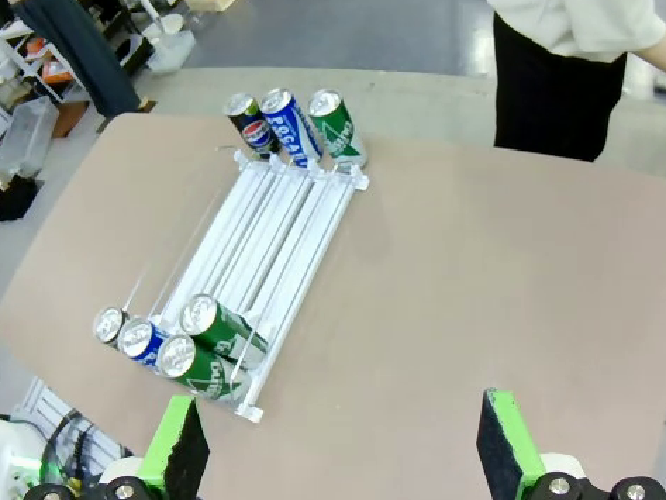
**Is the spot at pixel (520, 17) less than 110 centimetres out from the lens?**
Yes.

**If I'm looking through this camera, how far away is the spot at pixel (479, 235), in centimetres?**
About 64.1 centimetres.

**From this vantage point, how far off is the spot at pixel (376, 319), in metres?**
About 0.635 metres.

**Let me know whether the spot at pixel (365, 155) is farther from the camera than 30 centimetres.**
Yes.

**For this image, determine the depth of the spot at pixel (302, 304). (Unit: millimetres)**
About 684 millimetres.

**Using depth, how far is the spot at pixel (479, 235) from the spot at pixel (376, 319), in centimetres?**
About 17.0 centimetres.

